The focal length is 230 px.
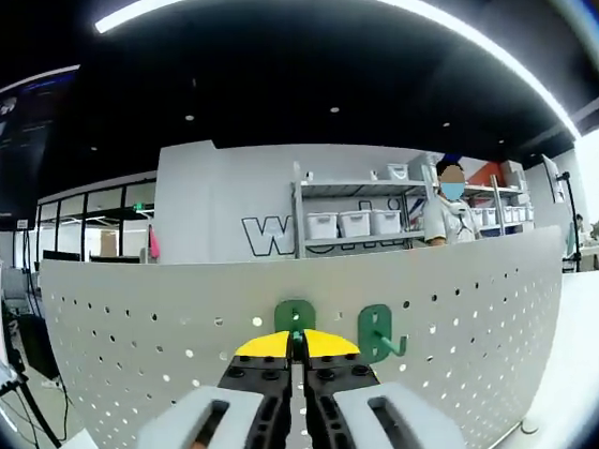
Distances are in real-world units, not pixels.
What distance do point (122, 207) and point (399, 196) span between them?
4.367 metres

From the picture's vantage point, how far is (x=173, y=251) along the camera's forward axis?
2323 mm

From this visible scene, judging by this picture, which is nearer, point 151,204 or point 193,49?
point 193,49

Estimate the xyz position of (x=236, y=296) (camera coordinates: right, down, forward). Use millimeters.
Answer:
(-40, 45, 134)

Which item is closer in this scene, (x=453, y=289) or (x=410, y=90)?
(x=453, y=289)

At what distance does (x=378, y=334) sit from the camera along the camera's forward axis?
0.135 metres

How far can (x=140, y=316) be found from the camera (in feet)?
0.417

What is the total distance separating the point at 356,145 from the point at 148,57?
2760mm

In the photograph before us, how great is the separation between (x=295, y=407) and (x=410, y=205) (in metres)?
3.244

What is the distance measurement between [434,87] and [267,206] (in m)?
2.480

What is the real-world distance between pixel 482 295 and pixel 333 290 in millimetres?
142

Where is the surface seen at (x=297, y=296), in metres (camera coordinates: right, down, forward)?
(-0.001, 0.045, 0.137)

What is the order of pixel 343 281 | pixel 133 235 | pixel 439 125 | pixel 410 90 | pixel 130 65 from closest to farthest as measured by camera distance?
pixel 343 281
pixel 130 65
pixel 410 90
pixel 439 125
pixel 133 235

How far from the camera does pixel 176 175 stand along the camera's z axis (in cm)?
251.8

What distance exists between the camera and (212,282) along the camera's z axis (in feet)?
0.442

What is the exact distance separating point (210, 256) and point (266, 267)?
2.492 m

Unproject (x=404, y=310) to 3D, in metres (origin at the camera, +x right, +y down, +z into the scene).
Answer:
(0.074, 0.060, 0.139)

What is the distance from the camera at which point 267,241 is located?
2.606 metres

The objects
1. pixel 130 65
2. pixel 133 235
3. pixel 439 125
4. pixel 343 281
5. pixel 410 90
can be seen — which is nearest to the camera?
pixel 343 281

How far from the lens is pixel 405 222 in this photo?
2901 millimetres

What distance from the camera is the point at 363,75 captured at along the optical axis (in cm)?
188.3

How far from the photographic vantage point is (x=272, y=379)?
0.065 m

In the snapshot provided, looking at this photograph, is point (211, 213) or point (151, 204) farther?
point (151, 204)
